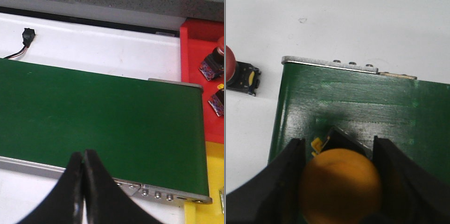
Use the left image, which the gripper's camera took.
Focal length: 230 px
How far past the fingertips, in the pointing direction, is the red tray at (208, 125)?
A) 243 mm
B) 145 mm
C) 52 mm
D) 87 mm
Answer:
A
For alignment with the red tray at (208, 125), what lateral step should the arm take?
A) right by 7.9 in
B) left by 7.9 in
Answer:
A
